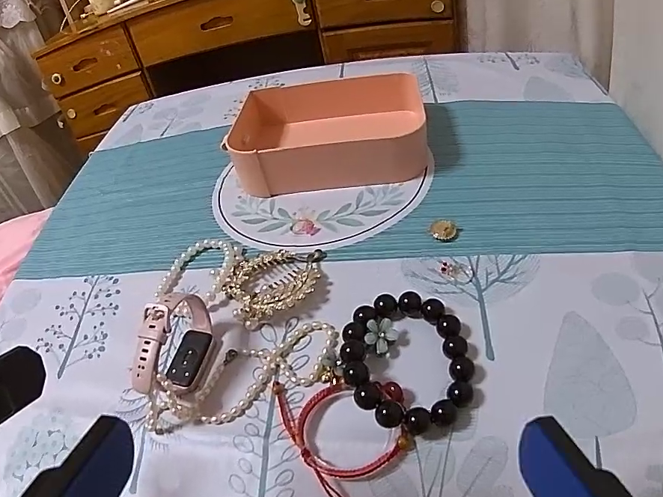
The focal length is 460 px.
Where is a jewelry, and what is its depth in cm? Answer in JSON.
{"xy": [373, 397], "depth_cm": 23.9}
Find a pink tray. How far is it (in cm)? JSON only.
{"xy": [327, 129], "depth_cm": 45.6}
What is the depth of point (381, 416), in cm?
23.1
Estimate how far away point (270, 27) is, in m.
1.002
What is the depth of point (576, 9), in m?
0.490
